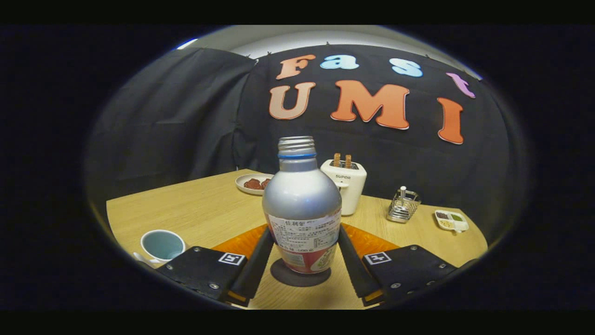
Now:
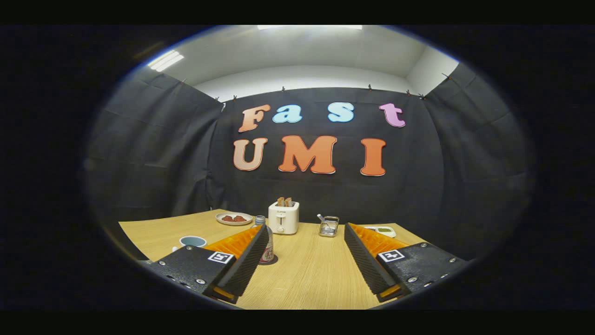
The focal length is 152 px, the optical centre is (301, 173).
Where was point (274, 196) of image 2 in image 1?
[325, 151]
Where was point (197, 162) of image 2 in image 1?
[224, 112]
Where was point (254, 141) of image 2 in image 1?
[298, 86]
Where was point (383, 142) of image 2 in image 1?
[460, 107]
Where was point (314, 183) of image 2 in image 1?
[380, 140]
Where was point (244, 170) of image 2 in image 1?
[282, 120]
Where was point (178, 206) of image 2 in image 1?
[198, 167]
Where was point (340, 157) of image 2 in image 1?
[414, 111]
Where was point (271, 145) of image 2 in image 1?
[320, 90]
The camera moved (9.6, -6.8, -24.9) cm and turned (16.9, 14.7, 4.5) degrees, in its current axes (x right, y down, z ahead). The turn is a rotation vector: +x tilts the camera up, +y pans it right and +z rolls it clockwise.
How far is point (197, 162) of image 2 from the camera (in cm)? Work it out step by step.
Same point in image 1: (224, 112)
Lens distortion: too large to triangulate
Depth ≈ 100.7 cm
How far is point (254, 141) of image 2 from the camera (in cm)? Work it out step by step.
Same point in image 1: (298, 86)
Lens distortion: too large to triangulate
Depth ≈ 106.9 cm
